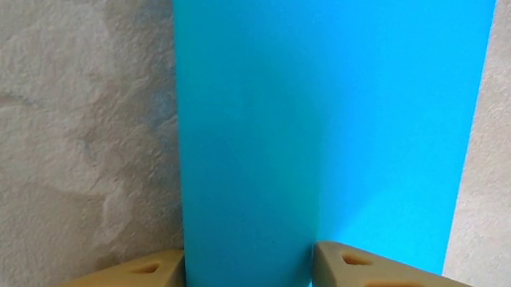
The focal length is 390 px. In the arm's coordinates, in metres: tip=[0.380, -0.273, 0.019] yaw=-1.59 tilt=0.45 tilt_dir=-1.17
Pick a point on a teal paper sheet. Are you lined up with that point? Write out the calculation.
Teal paper sheet: at (334, 5)
Spot straight below the gripper: (246, 260)
Offset right in the image ≈ 0.017 m
Offset up in the image ≈ 0.059 m
Image right, in the arm's axes = (cos(yaw), sin(yaw)) = (cos(-1.59), sin(-1.59)) = (-0.019, -1.000)
Image up, in the arm's axes = (-sin(yaw), cos(yaw)) = (1.000, -0.019)
Move = offset right * image right + offset up * image up = 0.017 * (-0.019, -1.000) + 0.059 * (1.000, -0.019) = (0.059, -0.018) m
Goal = tip + move = (0.380, -0.273) + (0.059, -0.018) = (0.439, -0.291) m
Length of the move = sqrt(0.059^2 + (-0.018)^2) = 0.062 m
Lined up (within 0.02 m)? 0.062 >= 0.02, so no
